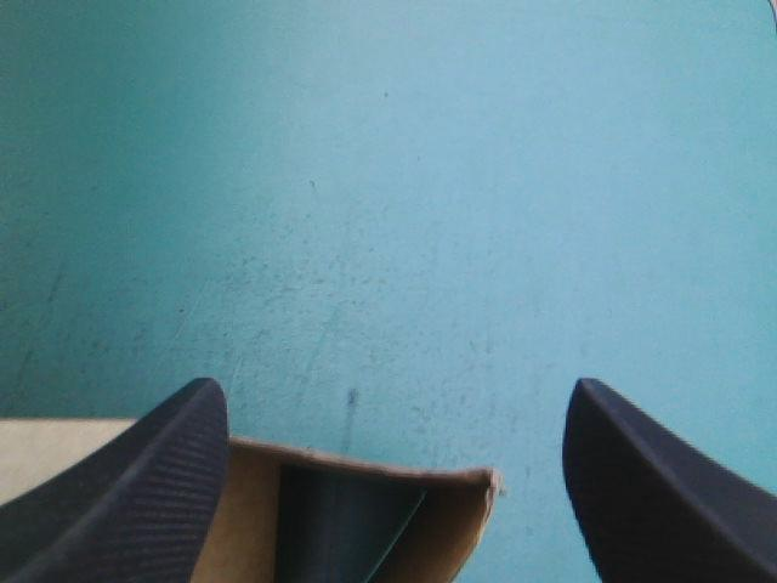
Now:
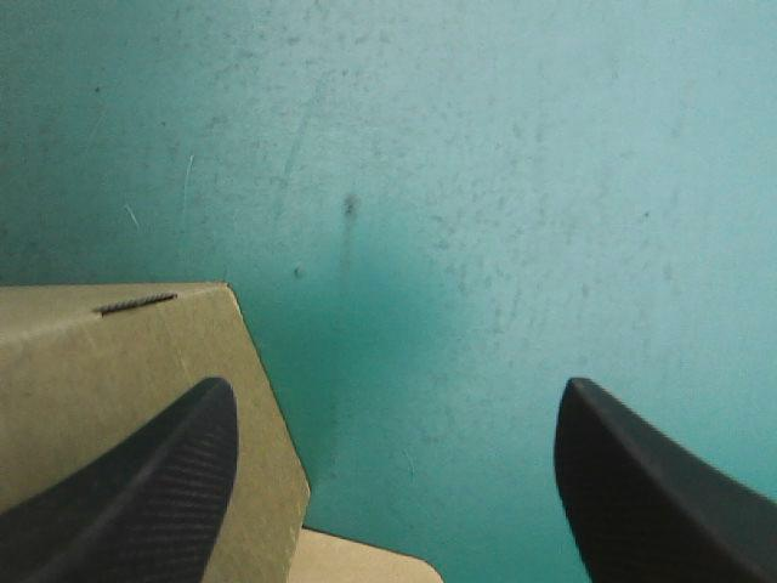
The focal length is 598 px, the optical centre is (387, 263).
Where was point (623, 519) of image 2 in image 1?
on the gripper
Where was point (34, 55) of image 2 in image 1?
[140, 286]
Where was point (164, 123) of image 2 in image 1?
[224, 334]
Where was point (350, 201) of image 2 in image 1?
[352, 393]
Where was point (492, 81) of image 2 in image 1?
[455, 312]
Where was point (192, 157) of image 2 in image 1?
[241, 358]
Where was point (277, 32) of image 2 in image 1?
[309, 275]
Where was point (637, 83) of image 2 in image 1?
[555, 317]
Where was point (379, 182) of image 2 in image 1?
[374, 380]
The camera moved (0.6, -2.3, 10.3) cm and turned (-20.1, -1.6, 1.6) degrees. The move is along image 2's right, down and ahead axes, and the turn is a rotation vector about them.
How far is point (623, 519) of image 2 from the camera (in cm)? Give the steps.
Match in image 1: it moves with the camera, so can't triangulate
Depth by eye ~ 9.2 cm
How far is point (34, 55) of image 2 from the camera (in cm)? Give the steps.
Match in image 1: (140, 286)
Lens distortion: small
Corrected for the turn = (140, 286) rotated by (20.1, 1.6, -1.6) degrees = (146, 78)
Parallax in x = 146 - 34 = 112 px
Pixels from centre = 146 - 387 = -241 px
Depth = (focal length * move right - pixels from centre * move ahead) / parallax = (598 * 0.6 - (-241) * 10.3) / 112 = (358.8 - (-2482.3)) / 112 = 2841.1 / 112 = 25.4 cm
